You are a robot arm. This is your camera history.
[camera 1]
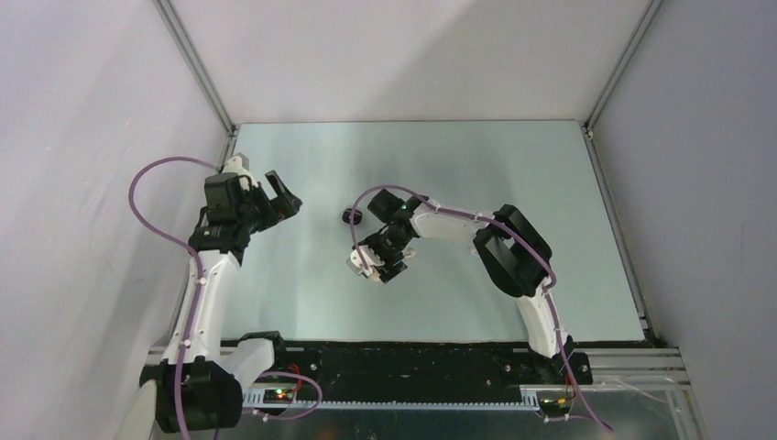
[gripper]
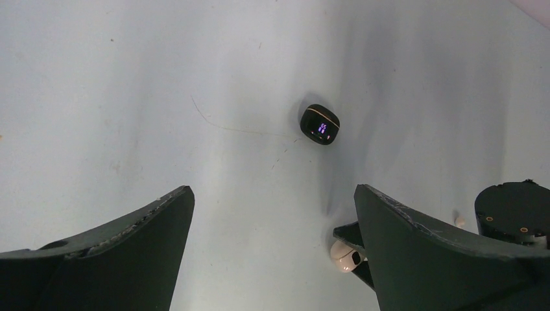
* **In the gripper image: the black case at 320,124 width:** 5.3 centimetres.
